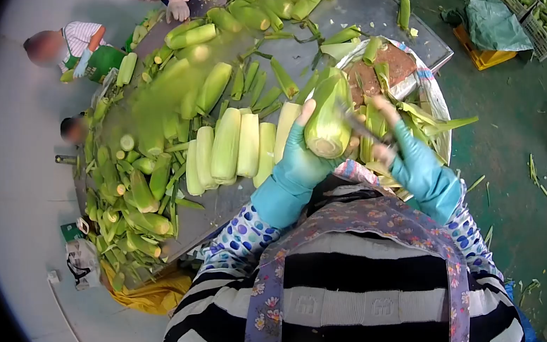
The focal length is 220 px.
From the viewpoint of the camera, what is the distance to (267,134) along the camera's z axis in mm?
603

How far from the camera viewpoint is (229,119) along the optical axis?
0.557 meters

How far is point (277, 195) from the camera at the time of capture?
35.6 cm

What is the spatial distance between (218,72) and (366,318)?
2.397 ft

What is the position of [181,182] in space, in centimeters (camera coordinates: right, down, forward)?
(-36.5, 4.9, 80.7)

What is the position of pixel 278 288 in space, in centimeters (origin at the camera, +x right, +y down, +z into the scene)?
(0.1, 10.9, 18.0)

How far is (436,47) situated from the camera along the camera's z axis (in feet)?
1.534

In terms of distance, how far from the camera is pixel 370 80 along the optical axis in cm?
50.8

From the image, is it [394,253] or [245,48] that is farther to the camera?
[245,48]

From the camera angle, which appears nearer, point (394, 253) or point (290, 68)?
point (394, 253)

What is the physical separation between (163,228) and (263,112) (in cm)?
61.4

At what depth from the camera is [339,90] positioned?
0.325 metres

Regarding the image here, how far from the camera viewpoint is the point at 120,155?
83.2 centimetres

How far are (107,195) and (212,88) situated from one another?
85.7 centimetres

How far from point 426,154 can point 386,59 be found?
0.372 metres

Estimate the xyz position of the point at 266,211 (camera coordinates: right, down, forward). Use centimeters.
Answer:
(-1.2, 6.8, 36.0)

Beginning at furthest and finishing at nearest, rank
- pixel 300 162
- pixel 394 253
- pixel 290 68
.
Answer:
pixel 290 68 → pixel 300 162 → pixel 394 253

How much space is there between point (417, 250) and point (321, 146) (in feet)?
0.649

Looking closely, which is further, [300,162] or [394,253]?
[300,162]

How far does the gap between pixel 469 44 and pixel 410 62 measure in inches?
59.62

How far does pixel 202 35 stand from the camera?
2.351 ft

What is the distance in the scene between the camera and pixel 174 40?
698mm

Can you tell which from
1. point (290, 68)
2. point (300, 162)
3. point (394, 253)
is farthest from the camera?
point (290, 68)
